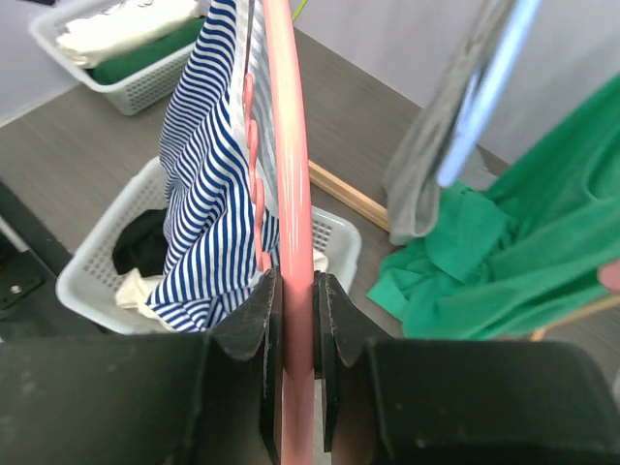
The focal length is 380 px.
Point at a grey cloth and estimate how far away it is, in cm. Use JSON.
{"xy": [412, 188], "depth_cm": 40.6}
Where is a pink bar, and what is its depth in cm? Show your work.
Location: (294, 181)
Edge pixels: (280, 232), (311, 231)
Apparent size = sqrt((311 - 280)**2 + (232 - 231)**2) = 31 px
Actual size ~ 1.1 cm
Distance from the camera = focal length * actual size / apparent size = 380 * 1.1 / 31 = 13.5 cm
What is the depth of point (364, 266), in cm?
64.3
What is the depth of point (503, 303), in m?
0.335
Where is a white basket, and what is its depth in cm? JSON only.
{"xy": [89, 281], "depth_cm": 51.3}
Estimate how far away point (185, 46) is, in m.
0.725
